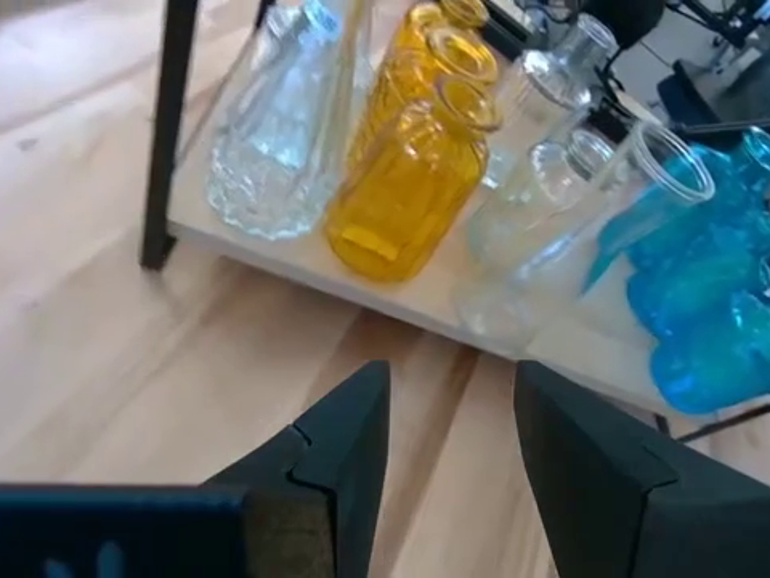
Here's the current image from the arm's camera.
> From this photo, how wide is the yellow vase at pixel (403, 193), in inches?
Something like 2.2 in.
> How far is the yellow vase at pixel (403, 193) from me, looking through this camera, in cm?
Estimated at 26.3 cm.
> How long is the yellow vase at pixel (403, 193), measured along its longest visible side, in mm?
Approximately 119 mm.
